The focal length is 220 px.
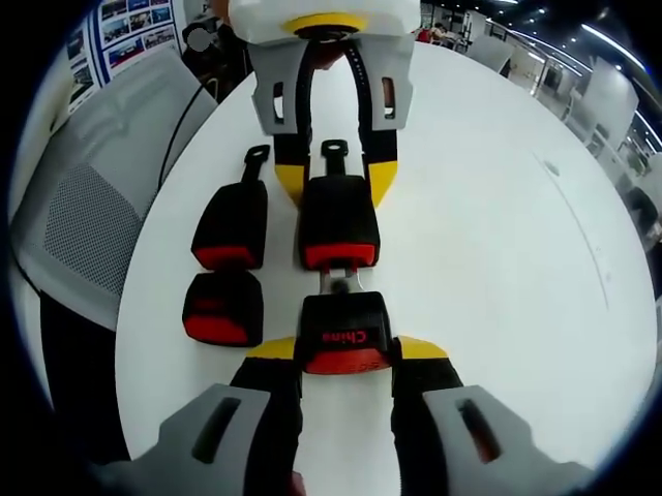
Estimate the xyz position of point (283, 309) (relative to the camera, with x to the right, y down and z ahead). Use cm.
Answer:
(-3.5, 4.3, 14.0)

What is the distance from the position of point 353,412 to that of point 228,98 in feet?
1.77

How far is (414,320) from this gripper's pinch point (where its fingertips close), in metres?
0.05

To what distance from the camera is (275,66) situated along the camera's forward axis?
89mm

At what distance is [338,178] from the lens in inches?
6.25

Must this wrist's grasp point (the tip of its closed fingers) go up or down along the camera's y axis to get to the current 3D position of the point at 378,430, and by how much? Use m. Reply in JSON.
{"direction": "down", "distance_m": 0.051}

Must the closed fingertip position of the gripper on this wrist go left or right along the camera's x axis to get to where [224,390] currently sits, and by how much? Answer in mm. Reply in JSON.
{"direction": "left", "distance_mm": 42}

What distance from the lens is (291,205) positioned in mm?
185

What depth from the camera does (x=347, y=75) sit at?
368 mm

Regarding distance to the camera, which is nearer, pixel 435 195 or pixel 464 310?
pixel 464 310

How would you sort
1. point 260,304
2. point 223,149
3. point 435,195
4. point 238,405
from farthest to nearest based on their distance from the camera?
point 223,149, point 435,195, point 260,304, point 238,405

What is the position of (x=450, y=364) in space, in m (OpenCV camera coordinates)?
(0.048, 0.050, 0.074)

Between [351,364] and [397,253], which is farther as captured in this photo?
[397,253]

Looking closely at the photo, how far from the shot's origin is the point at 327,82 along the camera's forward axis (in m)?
0.35

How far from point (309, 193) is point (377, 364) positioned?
4.66 inches

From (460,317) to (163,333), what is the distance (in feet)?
0.75

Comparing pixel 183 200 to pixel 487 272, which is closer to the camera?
pixel 487 272

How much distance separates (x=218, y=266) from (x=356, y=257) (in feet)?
0.31

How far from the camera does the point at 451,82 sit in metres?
0.35

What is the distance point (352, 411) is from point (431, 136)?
296mm

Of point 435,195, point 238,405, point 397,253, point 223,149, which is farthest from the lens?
point 223,149

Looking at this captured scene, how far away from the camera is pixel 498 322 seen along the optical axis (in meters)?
0.13

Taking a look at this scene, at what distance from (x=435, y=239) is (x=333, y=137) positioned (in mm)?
168

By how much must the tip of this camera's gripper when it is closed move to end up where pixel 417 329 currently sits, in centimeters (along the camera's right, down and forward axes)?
(4.9, -0.6, 0.6)

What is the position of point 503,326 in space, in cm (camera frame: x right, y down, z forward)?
(13.0, 6.3, 12.6)

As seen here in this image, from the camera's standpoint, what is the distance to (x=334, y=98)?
0.30 m

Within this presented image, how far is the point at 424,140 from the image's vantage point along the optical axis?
0.23 metres
